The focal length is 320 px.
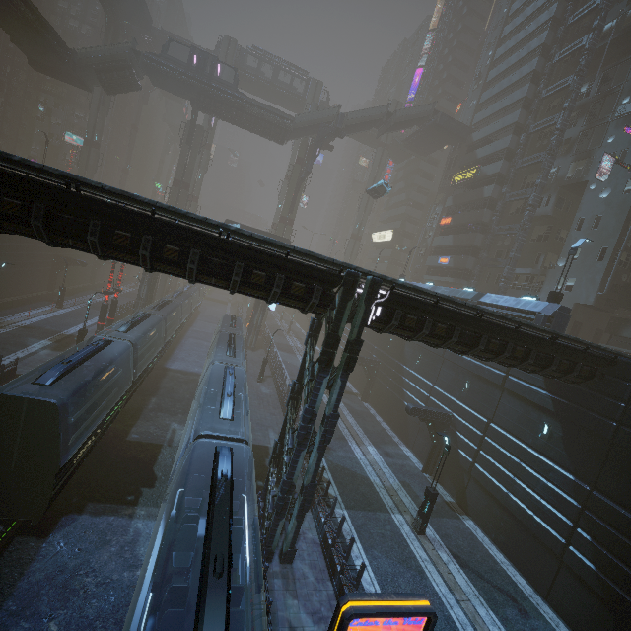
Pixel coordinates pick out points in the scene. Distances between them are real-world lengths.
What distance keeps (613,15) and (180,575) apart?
185ft

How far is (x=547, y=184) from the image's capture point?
34.9m

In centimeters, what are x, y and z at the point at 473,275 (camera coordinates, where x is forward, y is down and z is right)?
(4066, -515, 2039)

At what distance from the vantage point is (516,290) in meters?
35.4

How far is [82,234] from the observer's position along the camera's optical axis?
9.03 m

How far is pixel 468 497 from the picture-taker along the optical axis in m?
20.2

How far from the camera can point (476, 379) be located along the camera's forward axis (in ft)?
71.9

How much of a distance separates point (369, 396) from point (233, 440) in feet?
81.5

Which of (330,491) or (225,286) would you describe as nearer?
(225,286)

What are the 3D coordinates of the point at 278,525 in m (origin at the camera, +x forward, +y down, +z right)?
(12.41, 8.24, -1.45)

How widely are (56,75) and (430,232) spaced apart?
53.7 metres

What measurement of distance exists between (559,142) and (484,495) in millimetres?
35736

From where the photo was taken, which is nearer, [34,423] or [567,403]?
[34,423]

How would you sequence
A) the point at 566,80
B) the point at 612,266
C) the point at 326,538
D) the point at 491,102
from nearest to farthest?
the point at 326,538 < the point at 612,266 < the point at 566,80 < the point at 491,102

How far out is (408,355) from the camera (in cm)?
3014

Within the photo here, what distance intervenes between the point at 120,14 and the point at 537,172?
62252 mm

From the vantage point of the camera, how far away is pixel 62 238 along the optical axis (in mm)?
8906

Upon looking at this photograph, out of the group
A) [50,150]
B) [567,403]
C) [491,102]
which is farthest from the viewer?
[50,150]

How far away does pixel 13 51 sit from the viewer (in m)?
58.4

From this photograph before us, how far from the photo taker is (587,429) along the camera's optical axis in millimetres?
14930

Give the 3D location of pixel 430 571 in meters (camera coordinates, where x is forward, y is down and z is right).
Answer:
(14.64, 11.87, 5.33)

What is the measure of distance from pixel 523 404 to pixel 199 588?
18791 millimetres

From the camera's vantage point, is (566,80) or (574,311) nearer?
(574,311)
